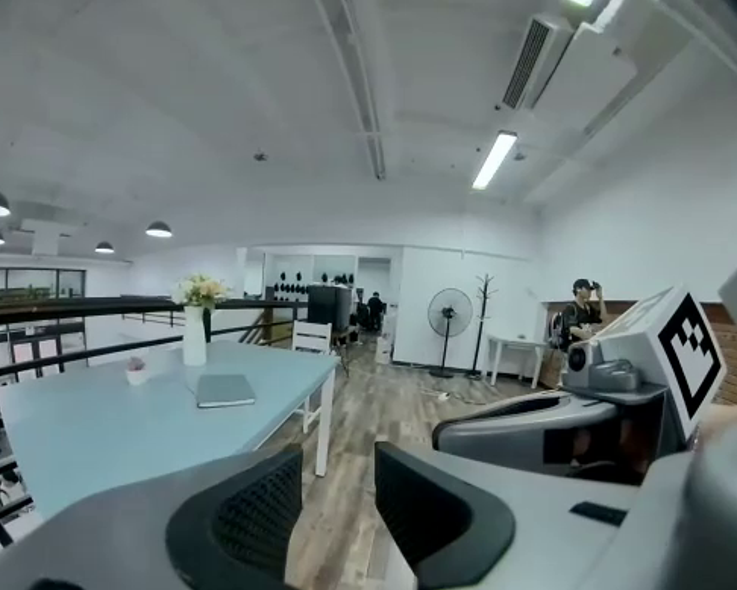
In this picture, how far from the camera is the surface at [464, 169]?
142.0 in
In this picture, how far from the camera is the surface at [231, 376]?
25.5 in
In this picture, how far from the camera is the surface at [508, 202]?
153.8 in
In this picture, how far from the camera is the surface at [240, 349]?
42.3 in
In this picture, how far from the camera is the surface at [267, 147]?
130.0 in
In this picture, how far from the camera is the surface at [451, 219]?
157.8 in
